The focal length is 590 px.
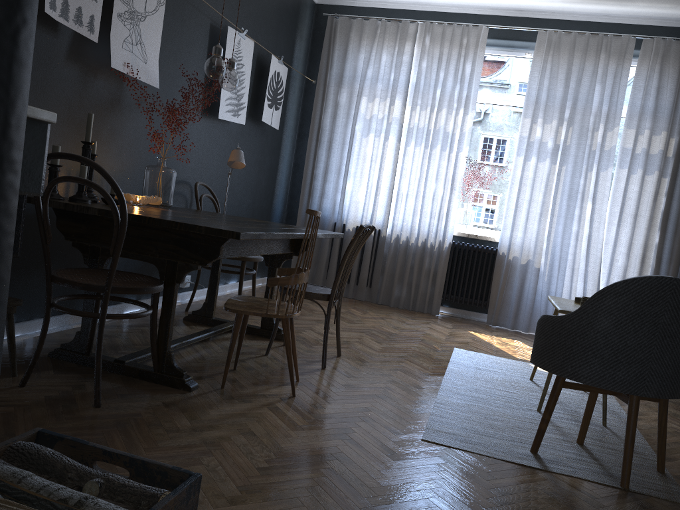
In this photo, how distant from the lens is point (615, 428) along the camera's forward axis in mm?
2932

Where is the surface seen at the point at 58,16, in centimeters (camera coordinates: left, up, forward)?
(130, 114, 271)

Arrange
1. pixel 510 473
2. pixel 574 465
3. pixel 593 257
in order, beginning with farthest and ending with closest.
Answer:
1. pixel 593 257
2. pixel 574 465
3. pixel 510 473

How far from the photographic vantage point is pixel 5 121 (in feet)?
1.52

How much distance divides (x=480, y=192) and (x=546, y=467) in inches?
160

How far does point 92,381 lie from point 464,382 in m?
1.98

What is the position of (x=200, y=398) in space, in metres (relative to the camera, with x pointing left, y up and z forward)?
(0.58, -0.56, 2.47)

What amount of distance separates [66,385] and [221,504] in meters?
1.08

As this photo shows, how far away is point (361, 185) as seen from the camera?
5.93 meters

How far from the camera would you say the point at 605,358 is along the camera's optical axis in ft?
7.20

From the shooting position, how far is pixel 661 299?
210 cm

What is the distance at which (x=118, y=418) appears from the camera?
213 cm

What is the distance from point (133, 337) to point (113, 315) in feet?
3.47

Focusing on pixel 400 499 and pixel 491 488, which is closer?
pixel 400 499

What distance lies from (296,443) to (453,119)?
13.9 ft

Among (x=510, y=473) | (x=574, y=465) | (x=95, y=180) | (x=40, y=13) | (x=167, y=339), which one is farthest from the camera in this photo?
(x=95, y=180)

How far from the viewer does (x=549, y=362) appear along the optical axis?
235 cm

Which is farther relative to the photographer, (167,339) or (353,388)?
(353,388)

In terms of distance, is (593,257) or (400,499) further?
(593,257)

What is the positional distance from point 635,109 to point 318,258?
325 centimetres

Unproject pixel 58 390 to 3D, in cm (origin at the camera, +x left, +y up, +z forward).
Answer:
(111, -50, 231)

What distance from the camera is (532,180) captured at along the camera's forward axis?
5.49m

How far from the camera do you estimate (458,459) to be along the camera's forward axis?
2242 millimetres
